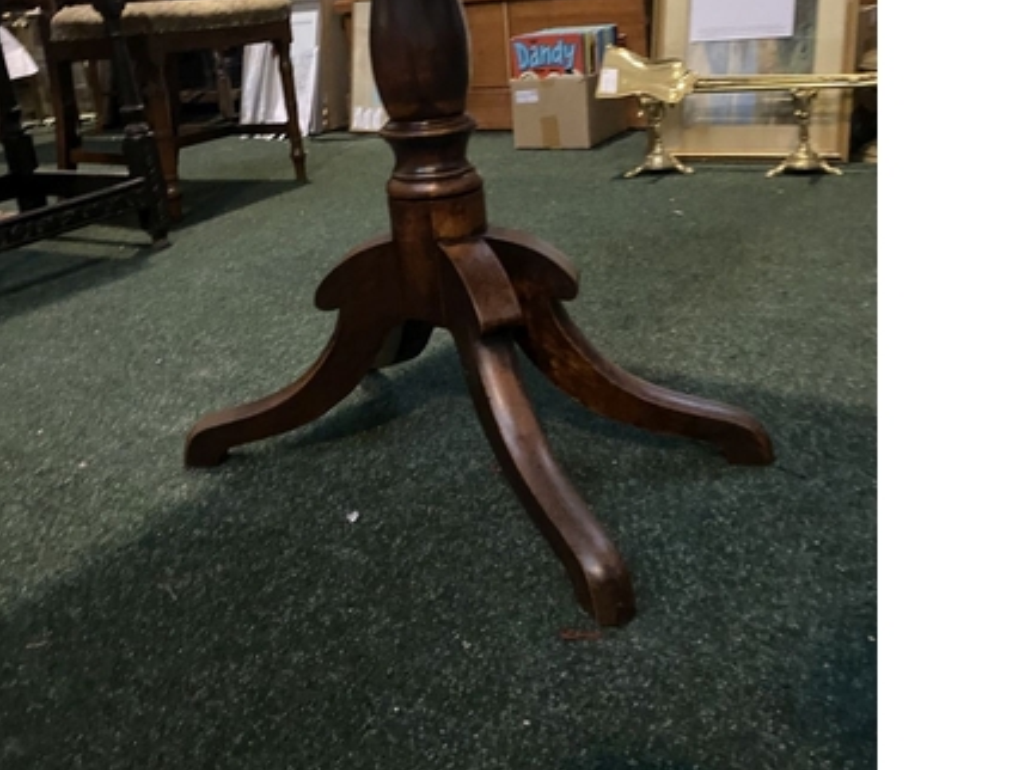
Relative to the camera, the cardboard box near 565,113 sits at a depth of 2.53 metres.
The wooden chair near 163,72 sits 2.25 metres from the camera.
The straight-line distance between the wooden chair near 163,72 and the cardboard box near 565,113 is 0.75 metres.
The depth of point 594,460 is 1.34 metres.
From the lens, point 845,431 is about 1.35 metres away.
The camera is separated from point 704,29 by 2.31 metres.
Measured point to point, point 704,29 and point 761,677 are 1.40 metres apart.
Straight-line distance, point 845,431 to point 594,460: 0.25 metres.
